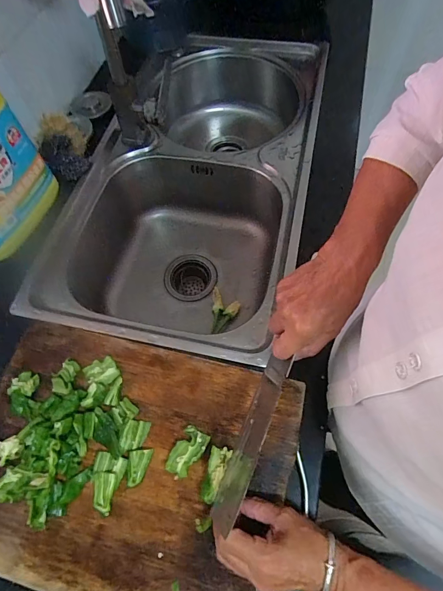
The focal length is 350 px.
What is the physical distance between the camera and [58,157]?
58.3 centimetres

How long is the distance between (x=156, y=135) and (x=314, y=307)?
507 millimetres

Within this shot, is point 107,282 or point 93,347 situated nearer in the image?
point 93,347

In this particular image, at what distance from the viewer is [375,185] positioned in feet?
1.12

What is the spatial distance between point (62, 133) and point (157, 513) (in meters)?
0.58

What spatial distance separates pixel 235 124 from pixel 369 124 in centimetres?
49.4

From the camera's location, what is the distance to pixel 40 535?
37.7 cm

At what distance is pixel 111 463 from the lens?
1.303 feet

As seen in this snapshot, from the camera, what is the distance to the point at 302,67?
767 millimetres

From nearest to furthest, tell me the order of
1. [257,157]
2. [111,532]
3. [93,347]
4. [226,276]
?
1. [111,532]
2. [93,347]
3. [257,157]
4. [226,276]

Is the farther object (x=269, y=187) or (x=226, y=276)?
(x=226, y=276)

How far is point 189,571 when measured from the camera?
35.7 centimetres

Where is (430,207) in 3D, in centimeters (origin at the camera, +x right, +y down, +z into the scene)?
(14.3, -6.0, 23.5)

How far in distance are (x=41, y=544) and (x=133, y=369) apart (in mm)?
200

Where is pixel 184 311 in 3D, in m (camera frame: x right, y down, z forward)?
(-0.074, 0.031, 0.689)

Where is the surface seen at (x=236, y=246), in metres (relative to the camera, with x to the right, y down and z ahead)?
(0.033, -0.106, 0.740)

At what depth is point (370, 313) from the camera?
29.9 cm

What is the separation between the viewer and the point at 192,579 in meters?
0.35

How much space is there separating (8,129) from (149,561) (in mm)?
552

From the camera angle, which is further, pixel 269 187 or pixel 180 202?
pixel 180 202

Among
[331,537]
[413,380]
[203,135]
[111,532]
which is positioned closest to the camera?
[413,380]

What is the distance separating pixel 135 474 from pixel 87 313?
241mm

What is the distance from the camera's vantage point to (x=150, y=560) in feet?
1.19
